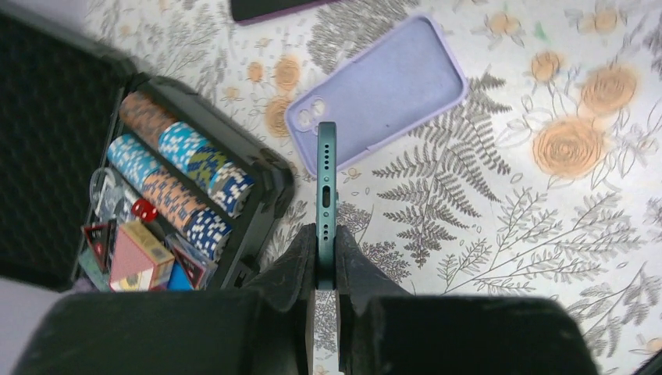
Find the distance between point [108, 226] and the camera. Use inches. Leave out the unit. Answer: 14.6
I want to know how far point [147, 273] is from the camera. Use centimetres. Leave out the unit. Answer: 32.8
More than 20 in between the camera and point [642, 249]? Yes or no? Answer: no
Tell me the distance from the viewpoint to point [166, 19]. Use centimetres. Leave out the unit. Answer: 38.9
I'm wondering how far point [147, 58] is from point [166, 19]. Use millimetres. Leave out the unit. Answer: 55
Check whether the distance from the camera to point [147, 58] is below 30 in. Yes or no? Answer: yes
